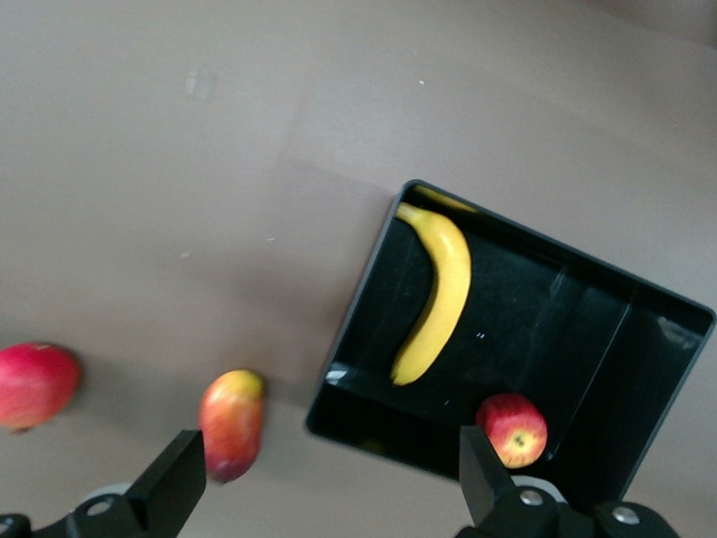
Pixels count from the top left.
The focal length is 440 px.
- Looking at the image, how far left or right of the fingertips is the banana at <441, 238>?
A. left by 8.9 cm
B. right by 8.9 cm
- B.
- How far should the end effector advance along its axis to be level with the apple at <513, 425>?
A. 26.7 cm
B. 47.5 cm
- A.
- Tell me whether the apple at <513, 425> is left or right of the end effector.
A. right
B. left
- A.
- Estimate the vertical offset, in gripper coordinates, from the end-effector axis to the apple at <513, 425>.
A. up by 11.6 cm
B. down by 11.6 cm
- B.
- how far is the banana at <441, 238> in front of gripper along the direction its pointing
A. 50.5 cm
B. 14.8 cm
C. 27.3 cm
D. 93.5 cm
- C.
